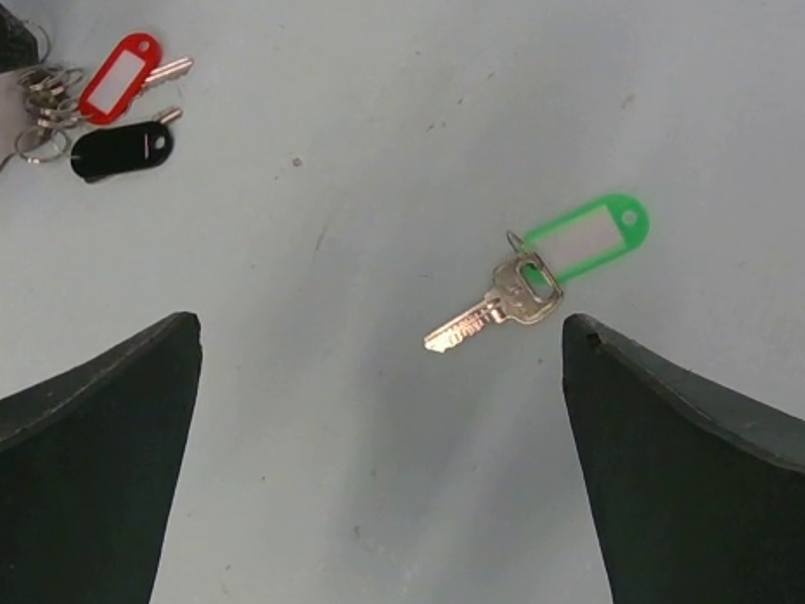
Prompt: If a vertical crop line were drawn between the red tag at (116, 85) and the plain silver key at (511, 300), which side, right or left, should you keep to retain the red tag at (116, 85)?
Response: left

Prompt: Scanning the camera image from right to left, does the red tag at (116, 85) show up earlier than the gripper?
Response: no

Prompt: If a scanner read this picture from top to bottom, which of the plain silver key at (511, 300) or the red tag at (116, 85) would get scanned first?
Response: the red tag

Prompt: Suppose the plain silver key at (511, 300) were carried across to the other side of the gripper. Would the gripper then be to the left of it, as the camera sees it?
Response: no

